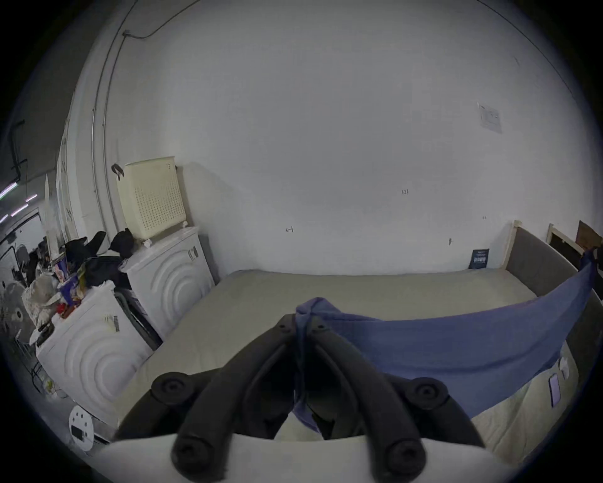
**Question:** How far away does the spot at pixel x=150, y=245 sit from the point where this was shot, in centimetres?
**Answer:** 78.6 centimetres

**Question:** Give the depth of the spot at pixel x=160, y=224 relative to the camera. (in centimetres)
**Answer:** 84.8 centimetres

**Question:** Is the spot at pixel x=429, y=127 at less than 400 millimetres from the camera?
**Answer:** no

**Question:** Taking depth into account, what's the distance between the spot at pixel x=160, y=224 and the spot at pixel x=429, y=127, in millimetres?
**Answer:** 1585 millimetres

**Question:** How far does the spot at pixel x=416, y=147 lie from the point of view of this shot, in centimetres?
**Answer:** 69.3 centimetres

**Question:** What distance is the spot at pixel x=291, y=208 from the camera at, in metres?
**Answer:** 0.969 metres

